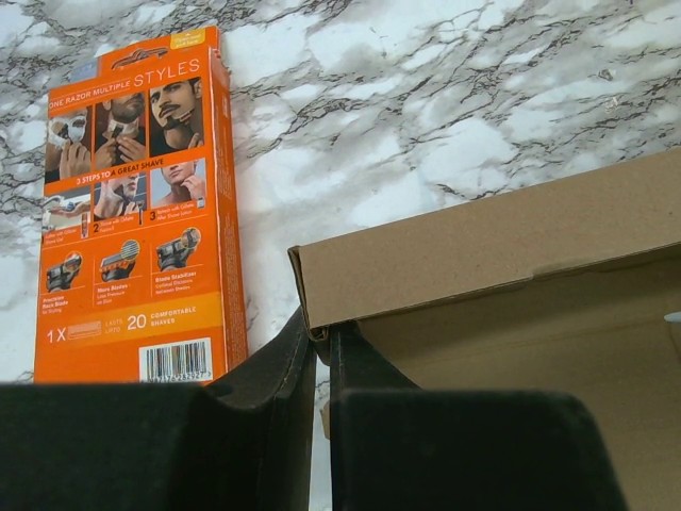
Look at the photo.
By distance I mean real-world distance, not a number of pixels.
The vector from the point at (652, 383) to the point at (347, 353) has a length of 0.15 metres.
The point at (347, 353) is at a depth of 0.10 metres.
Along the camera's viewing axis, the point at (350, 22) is 0.23 metres out.
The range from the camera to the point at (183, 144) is 0.21 metres.
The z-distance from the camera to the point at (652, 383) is 0.17 metres.
